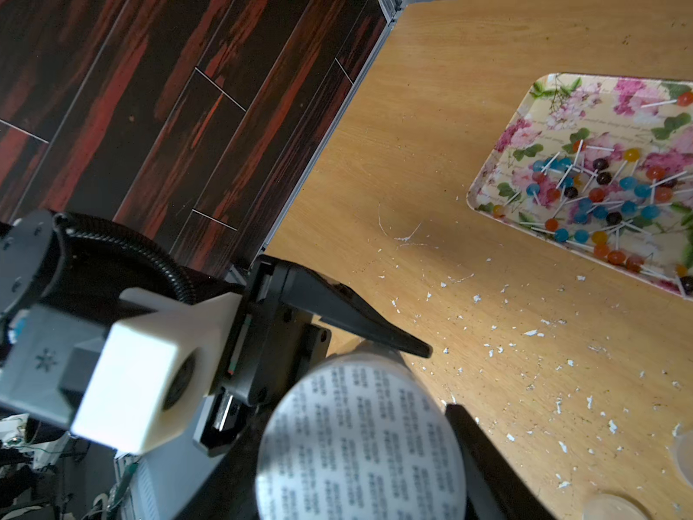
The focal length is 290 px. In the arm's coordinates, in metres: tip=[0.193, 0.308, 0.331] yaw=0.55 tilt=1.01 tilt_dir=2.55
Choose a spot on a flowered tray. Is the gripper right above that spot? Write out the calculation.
Flowered tray: at (692, 241)
Where the gripper would land: (354, 423)
Gap right in the image ≈ 0.200 m
Gap up in the image ≈ 0.144 m
Image right, in the arm's axes = (cos(yaw), sin(yaw)) = (cos(0.55), sin(0.55)) = (0.853, 0.523)
Image up, in the arm's axes = (-sin(yaw), cos(yaw)) = (-0.523, 0.853)
Move = gap right · image right + gap up · image up = 0.200 · (0.853, 0.523) + 0.144 · (-0.523, 0.853) = (0.095, 0.227) m
New position = tip + move = (0.193, 0.308) + (0.095, 0.227) = (0.288, 0.535) m
Distance to move = √(0.095² + 0.227²) = 0.246 m
Lined up (within 0.02 m)? 0.246 ≥ 0.02, so no
